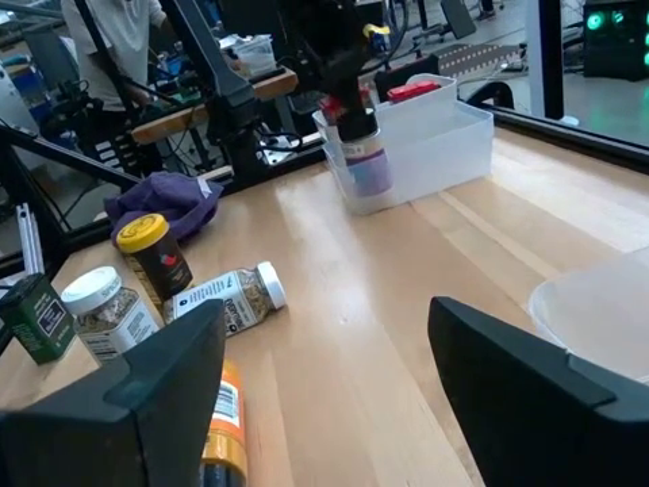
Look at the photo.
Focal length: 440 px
**Question:** How far does the camera sit from pixel (307, 140), in centimeters? Tell me briefly.
**Answer:** Looks like 86 centimeters.

**Question:** Range to pixel (377, 221), in centimeters? Answer in a sentence.
**Answer:** That's 52 centimeters.

**Question:** Looking at this photo, what's the depth of pixel (304, 314), in centimeters? Answer in a sentence.
**Answer:** I'd say 40 centimeters.

**Question:** Which one is closer up, pixel (488, 119) or pixel (6, 154)? Tell me briefly.
**Answer:** Pixel (488, 119), I think.

**Question:** Please report the distance between the lens and pixel (0, 172). In centimeters, please. Answer in a sentence.
**Answer:** The camera is 68 centimeters from pixel (0, 172).

**Question:** how far away is pixel (180, 260) from the camera in this shot
In centimeters, please. Tell me briefly.
**Answer:** Depth: 42 centimeters.

**Question:** How much distance lies between pixel (488, 119) and pixel (180, 260), point to point, in centimeters? Tell me briefly.
**Answer:** About 37 centimeters apart.

